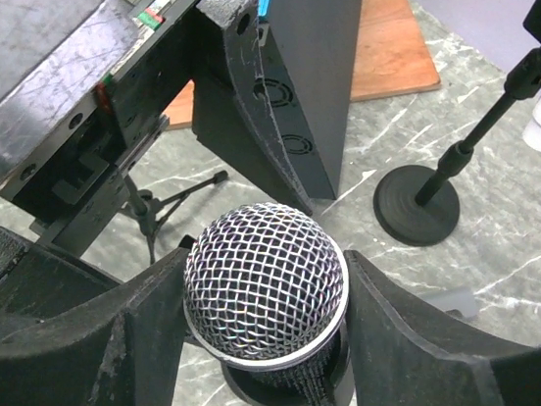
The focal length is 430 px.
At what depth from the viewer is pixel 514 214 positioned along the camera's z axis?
0.545m

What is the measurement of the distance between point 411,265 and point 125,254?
0.350 m

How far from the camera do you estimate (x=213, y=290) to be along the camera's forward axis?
0.121 metres

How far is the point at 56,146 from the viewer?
12.6 cm

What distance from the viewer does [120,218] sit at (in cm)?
54.2

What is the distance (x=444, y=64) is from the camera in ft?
2.097

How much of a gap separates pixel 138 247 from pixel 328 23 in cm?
34.0

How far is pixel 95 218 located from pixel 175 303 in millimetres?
79

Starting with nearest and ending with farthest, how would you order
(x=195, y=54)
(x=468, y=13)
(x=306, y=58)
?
(x=195, y=54) < (x=306, y=58) < (x=468, y=13)

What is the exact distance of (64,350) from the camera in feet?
0.211

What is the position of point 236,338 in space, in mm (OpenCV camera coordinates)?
(-9, 38, 118)

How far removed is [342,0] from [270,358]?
489 millimetres

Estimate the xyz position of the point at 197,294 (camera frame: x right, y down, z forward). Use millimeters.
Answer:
(-21, 26, 123)

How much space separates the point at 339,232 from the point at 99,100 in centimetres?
43.2

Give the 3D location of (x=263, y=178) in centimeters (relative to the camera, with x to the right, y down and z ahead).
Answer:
(-0.4, -1.2, 21.4)

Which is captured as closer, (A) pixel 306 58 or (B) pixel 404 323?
(B) pixel 404 323

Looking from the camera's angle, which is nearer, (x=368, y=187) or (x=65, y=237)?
(x=65, y=237)

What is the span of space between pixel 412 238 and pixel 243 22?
428 mm

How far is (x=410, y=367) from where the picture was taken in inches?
2.68

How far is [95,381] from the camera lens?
0.241 feet

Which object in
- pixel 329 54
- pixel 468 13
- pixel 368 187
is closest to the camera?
pixel 329 54

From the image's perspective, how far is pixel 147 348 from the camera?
10.0 centimetres
